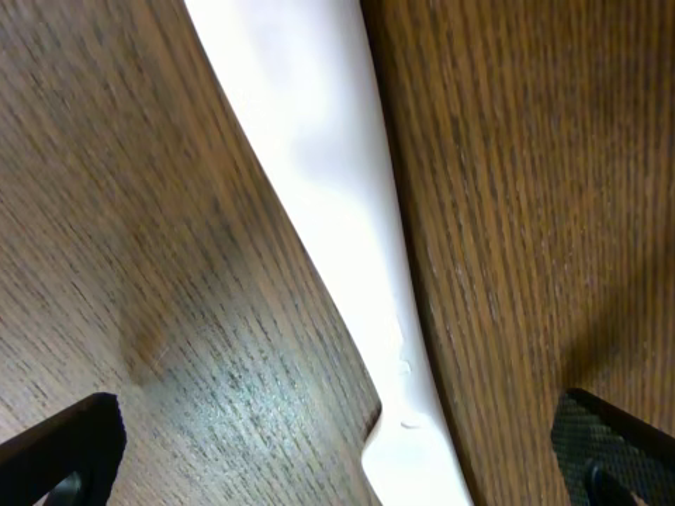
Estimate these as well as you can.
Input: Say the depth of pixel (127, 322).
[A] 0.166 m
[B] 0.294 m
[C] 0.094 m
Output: C
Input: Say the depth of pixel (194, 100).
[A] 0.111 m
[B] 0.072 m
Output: B
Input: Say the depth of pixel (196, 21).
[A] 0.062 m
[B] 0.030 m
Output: A
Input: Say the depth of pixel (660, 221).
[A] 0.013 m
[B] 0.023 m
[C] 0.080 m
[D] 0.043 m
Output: C
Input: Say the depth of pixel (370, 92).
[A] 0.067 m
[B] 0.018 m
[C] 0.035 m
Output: A
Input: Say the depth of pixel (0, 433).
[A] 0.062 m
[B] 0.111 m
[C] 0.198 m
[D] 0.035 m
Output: B
